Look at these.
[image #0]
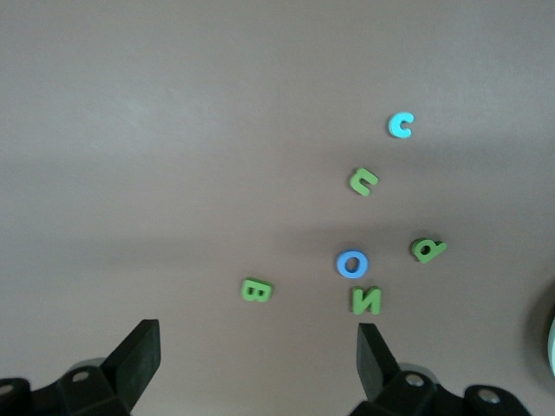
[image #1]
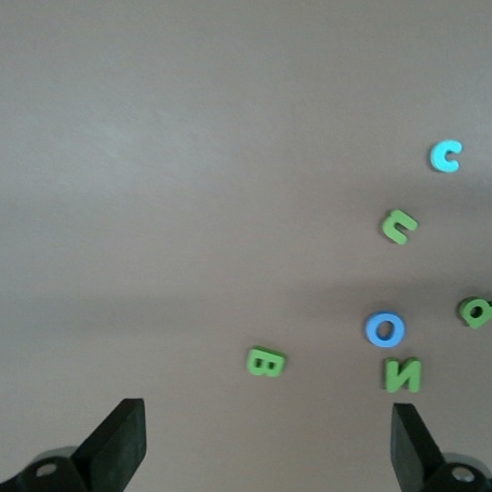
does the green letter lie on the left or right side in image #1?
right

